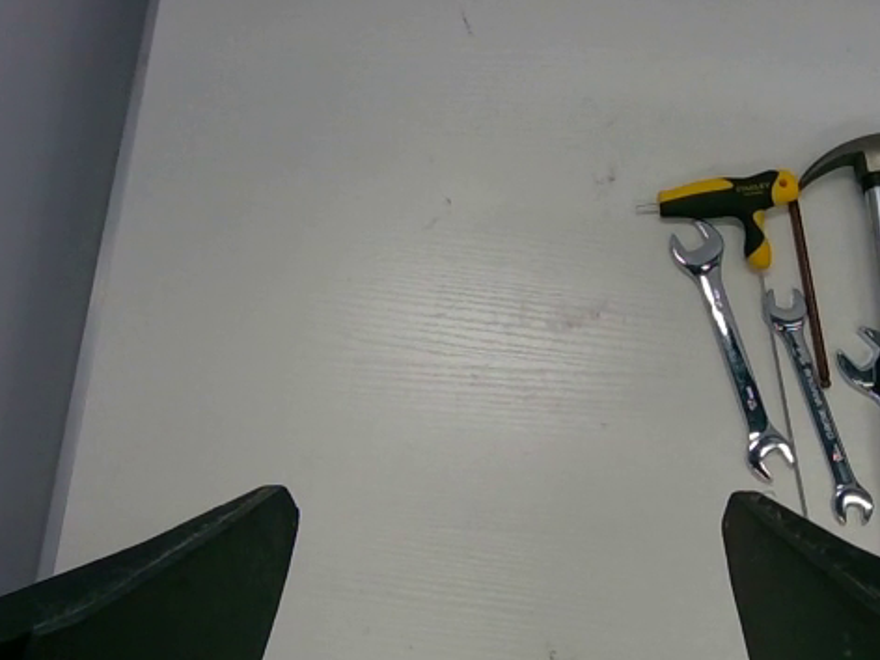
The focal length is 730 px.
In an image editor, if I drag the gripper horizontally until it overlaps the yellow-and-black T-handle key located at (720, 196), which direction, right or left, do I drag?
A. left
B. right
B
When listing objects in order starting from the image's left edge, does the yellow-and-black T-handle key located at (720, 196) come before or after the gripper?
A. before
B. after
B
